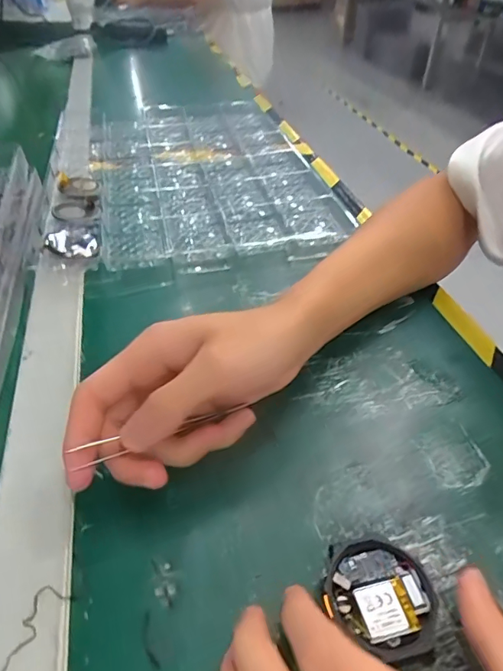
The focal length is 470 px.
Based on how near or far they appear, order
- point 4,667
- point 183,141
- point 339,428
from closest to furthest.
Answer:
point 4,667 → point 339,428 → point 183,141

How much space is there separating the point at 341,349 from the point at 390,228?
0.104m

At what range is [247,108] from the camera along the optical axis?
2.316 feet

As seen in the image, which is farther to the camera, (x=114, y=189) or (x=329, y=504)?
(x=114, y=189)

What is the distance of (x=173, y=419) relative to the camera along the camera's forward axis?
0.757 feet

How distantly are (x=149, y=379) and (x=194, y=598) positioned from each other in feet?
0.350

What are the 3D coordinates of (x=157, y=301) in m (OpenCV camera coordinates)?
(-0.081, -0.029, 0.399)

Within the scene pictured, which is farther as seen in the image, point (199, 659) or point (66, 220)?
point (66, 220)

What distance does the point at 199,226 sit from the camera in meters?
0.469

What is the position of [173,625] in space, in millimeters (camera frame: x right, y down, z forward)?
(-34, 129, 207)

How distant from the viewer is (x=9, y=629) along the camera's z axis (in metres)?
0.202

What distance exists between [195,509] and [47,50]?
1272 mm

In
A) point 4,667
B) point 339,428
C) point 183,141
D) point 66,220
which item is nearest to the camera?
point 4,667

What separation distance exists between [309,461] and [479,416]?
0.389ft

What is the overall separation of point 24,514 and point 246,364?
0.141 meters

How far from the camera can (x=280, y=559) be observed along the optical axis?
0.229 m

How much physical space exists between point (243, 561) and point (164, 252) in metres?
0.282

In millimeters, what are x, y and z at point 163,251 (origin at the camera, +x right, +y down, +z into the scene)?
(-81, -78, 429)

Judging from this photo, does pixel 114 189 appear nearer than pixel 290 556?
No

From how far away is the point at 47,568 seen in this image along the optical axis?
0.732 ft

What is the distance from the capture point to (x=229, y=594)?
0.217 m

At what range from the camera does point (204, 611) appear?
21.2 cm

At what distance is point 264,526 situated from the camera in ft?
0.792
